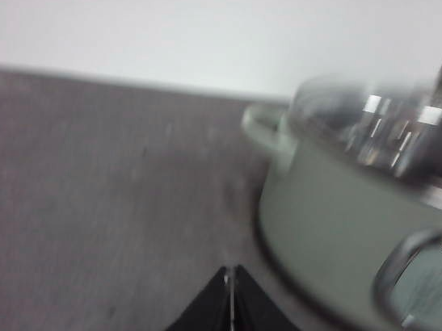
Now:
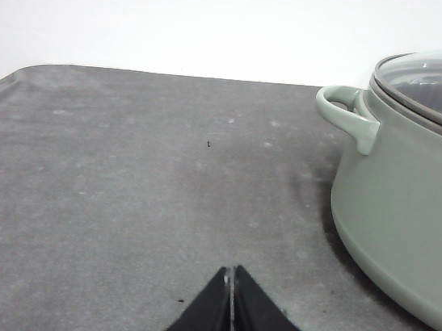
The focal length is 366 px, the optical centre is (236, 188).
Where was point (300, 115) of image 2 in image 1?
[235, 125]
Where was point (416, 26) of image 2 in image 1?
[340, 45]
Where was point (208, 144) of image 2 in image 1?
[145, 152]
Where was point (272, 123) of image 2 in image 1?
[209, 131]
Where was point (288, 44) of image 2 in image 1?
[225, 55]
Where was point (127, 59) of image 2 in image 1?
[59, 60]
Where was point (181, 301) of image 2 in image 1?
[115, 308]
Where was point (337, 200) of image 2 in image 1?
[264, 208]
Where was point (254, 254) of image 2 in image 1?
[189, 260]
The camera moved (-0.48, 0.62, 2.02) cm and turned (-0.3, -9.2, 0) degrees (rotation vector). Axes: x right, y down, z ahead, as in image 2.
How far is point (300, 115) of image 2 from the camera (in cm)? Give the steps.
Same point in image 1: (235, 125)
Lens distortion: small
Without the rotation = (235, 125) rotated by (0.3, 9.2, 0) degrees = (294, 122)
Disparity in y = 122 - 115 = 7 px, too small to triangulate
Depth: about 58.8 cm
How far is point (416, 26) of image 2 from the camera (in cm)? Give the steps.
Same point in image 1: (340, 45)
Lens distortion: small
Without the rotation = (340, 45) rotated by (0.3, 9.2, 0) degrees = (407, 34)
Disparity in x = 407 - 416 = -9 px, too small to triangulate
Depth: about 67.5 cm
